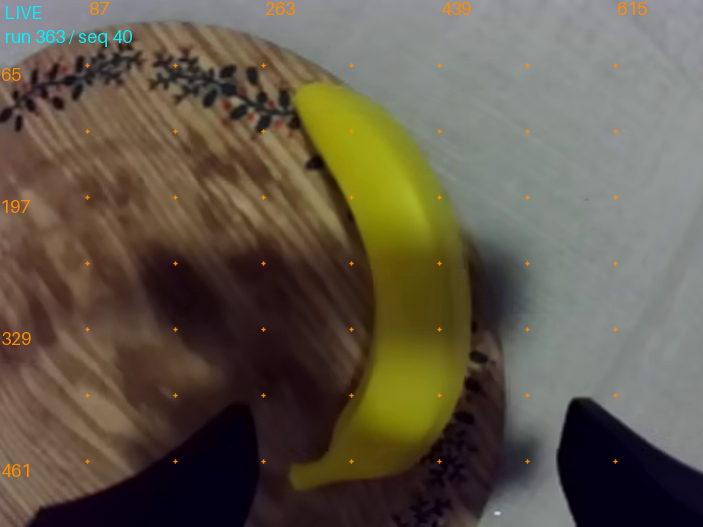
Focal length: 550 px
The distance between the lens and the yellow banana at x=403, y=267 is 7 in.
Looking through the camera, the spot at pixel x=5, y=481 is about 9 in away.
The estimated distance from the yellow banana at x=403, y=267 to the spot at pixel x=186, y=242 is 4 in.
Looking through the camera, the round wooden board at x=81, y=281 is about 9 in away.
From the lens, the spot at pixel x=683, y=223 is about 8 in away.
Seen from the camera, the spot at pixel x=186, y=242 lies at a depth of 9 in.
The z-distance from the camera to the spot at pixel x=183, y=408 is 9 in.
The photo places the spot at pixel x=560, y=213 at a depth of 9 in.
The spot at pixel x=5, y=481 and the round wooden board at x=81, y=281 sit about 5 in from each other.
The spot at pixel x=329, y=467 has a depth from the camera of 8 in.
